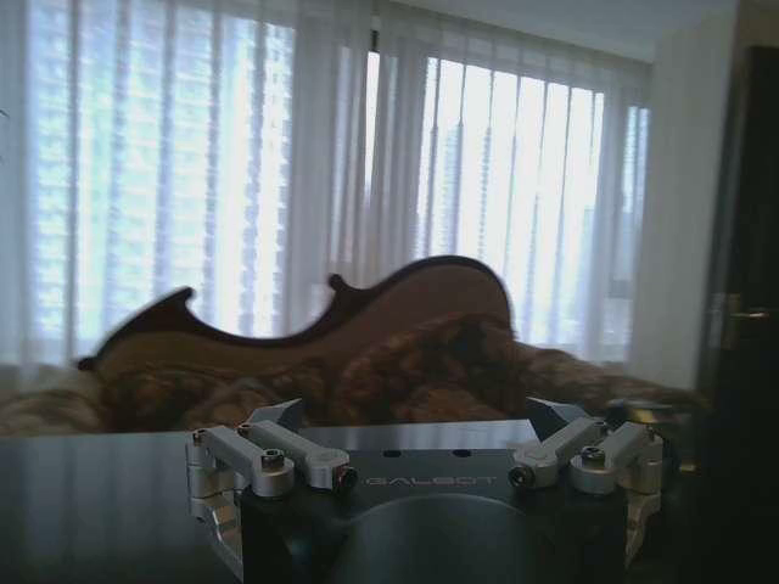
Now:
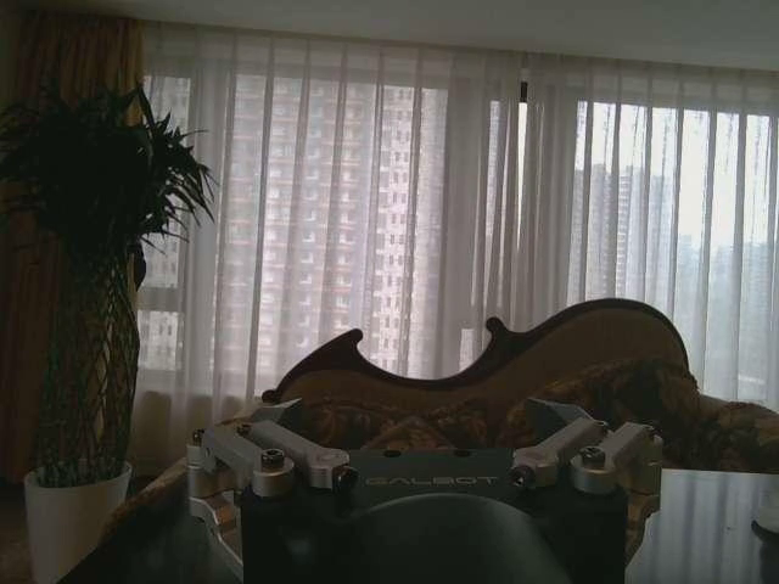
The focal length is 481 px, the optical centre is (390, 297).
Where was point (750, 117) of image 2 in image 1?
[575, 90]
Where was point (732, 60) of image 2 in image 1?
[561, 33]
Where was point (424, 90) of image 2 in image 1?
[268, 26]
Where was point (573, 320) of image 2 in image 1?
[414, 276]
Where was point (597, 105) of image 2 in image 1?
[445, 63]
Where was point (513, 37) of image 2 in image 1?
out of view
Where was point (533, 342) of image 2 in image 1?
[375, 298]
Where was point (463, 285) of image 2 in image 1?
[311, 239]
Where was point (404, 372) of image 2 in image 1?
[250, 329]
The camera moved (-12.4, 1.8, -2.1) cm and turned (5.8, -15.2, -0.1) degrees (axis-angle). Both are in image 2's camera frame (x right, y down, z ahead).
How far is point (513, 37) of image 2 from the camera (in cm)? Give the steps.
Match in image 1: out of view, so can't triangulate
Depth ≈ 222.3 cm
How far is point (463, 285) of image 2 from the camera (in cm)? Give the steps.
Match in image 1: (311, 239)
Lens distortion: small
Without the rotation = (311, 239) rotated by (-5.8, 15.2, 0.1) degrees = (440, 288)
Disparity in x = 440 - 463 = -23 px
Pixels from centre = 440 - 390 = 50 px
Depth = (focal length · move right - pixels from centre · move ahead) / disparity = (481 · (-12.4) - 50 · (-2.1)) / (-23) = (-5964.4 - (-105)) / (-23) = -5859.4 / (-23) = 254.8 cm
